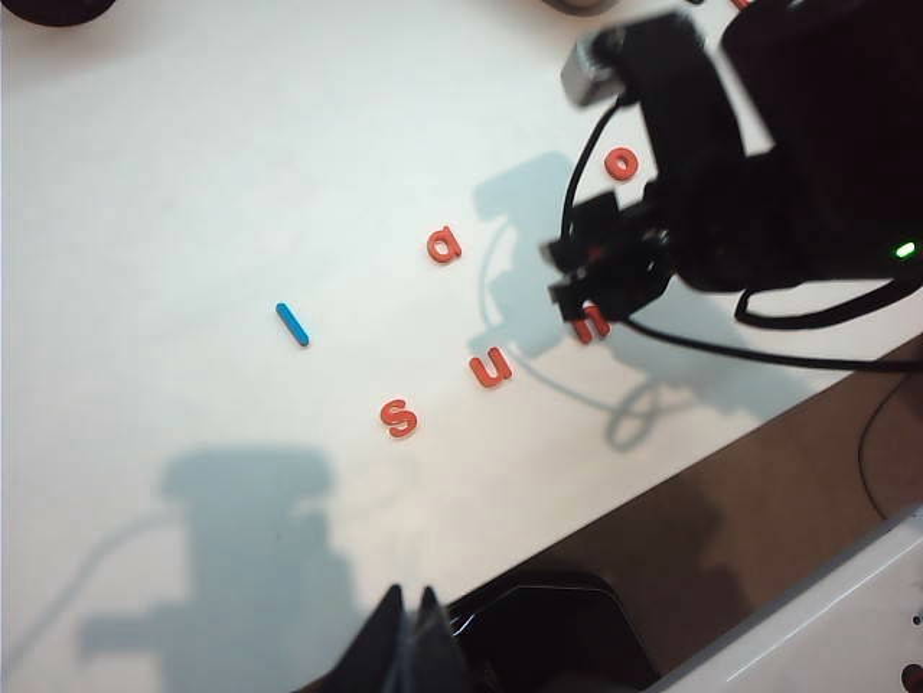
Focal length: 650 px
The fingertips would draw level with the hooked orange-red letter located at x=401, y=419 after a forward move of 28 cm.
From the hand's current position, the hooked orange-red letter located at x=401, y=419 is to the left.
